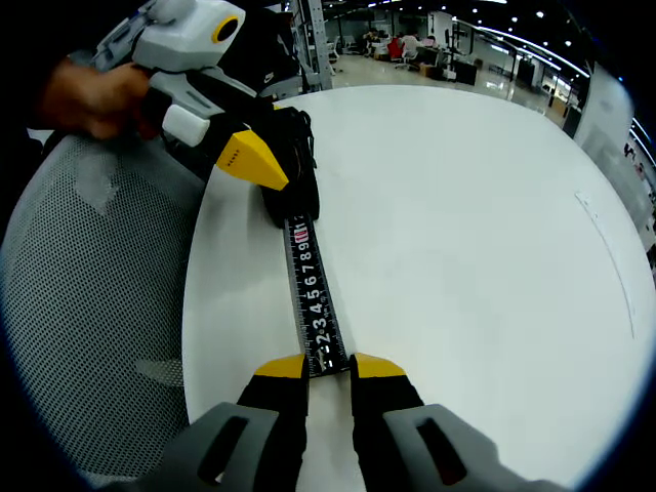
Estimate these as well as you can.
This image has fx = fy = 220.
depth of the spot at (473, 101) Around 36.8cm.
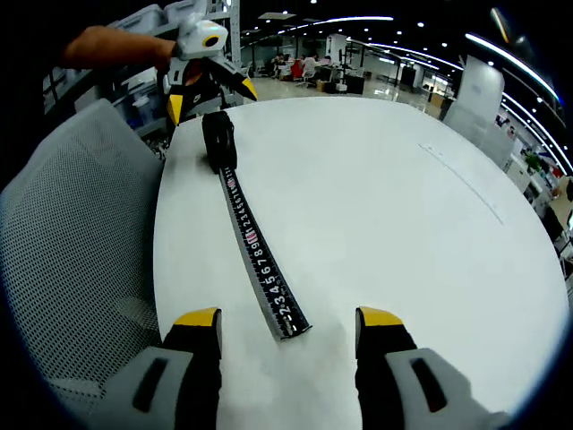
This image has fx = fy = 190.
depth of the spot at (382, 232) Around 20.1cm.
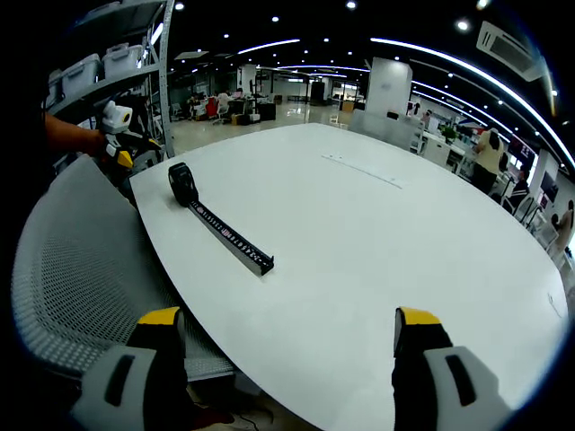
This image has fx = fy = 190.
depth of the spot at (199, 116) Around 451.0cm.
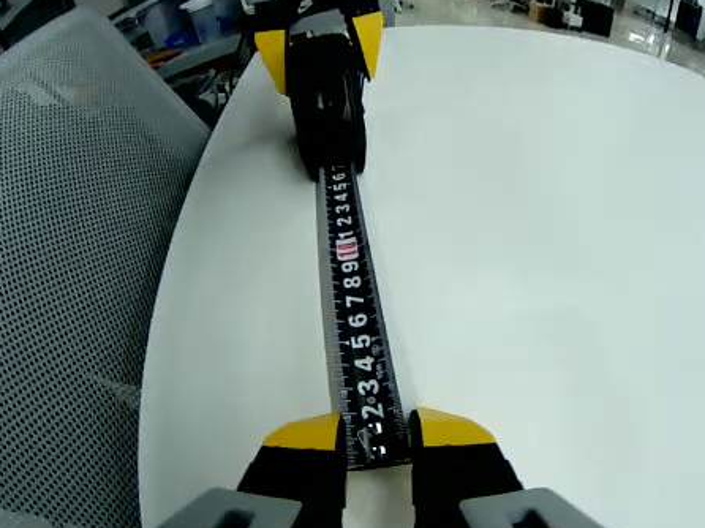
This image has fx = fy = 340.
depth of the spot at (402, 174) Around 21.6cm.
